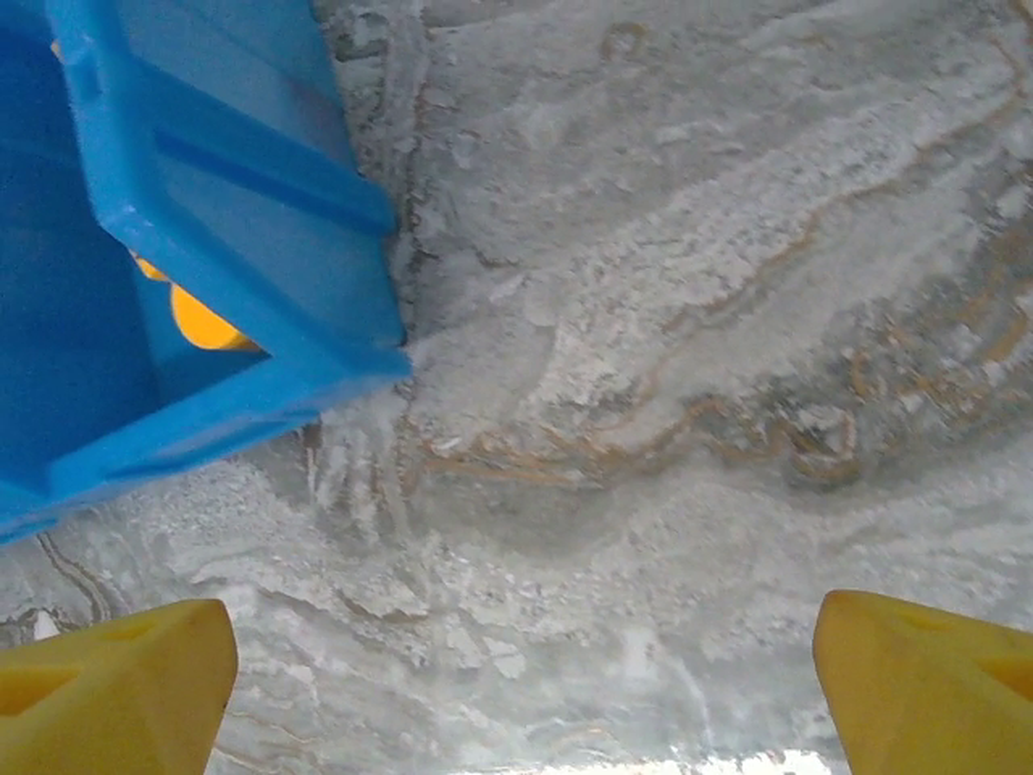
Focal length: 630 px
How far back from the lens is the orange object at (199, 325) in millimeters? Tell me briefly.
It's roughly 223 millimetres from the lens.
